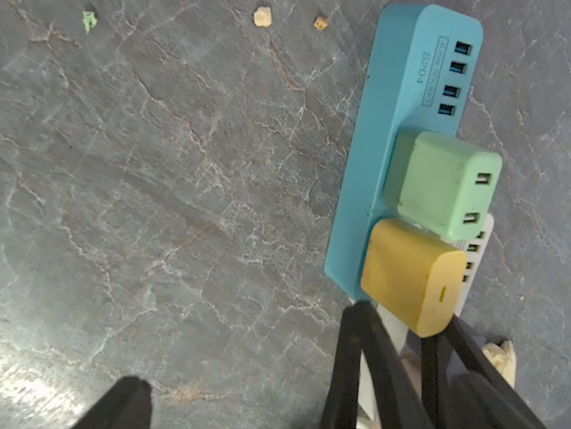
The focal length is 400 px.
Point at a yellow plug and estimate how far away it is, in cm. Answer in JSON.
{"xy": [412, 270], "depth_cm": 19.5}
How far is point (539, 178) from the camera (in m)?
0.343
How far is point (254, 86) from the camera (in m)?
0.204
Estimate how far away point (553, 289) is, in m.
0.412
